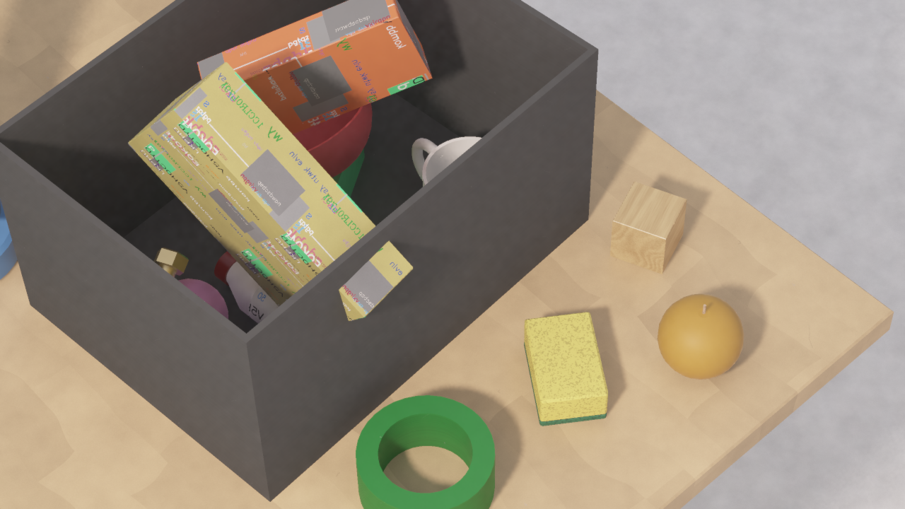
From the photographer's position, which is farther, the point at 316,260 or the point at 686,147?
the point at 686,147

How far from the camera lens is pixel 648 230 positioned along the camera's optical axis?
1.838 meters

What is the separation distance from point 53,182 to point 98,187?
0.200ft

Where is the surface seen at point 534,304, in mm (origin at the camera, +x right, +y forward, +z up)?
(72, 1853, -43)

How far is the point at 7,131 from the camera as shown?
1695mm

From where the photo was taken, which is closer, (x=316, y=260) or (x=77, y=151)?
(x=316, y=260)

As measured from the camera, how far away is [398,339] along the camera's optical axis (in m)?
1.748

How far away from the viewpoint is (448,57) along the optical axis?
74.79 inches

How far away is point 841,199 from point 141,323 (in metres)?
1.547

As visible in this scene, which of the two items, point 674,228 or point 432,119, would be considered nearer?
point 674,228

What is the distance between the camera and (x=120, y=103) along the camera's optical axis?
1790 mm

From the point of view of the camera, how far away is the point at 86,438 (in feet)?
5.812

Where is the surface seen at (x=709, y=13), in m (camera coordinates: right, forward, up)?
(0.392, 3.241, 0.367)

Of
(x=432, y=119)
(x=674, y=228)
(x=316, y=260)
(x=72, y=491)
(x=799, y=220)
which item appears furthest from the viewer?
(x=799, y=220)

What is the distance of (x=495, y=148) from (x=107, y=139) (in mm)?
345

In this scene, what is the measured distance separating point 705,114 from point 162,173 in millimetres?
1513

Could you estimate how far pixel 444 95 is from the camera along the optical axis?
1.945 m

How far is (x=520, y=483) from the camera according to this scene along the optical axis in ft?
5.704

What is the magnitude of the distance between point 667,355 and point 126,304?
17.66 inches

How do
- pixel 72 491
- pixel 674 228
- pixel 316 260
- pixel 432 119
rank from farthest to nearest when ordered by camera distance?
1. pixel 432 119
2. pixel 674 228
3. pixel 72 491
4. pixel 316 260

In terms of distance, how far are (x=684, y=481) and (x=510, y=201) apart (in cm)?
27.2

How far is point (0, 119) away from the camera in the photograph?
199.6 centimetres

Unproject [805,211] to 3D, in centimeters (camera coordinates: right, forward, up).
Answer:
(49.8, 299.7, 6.1)
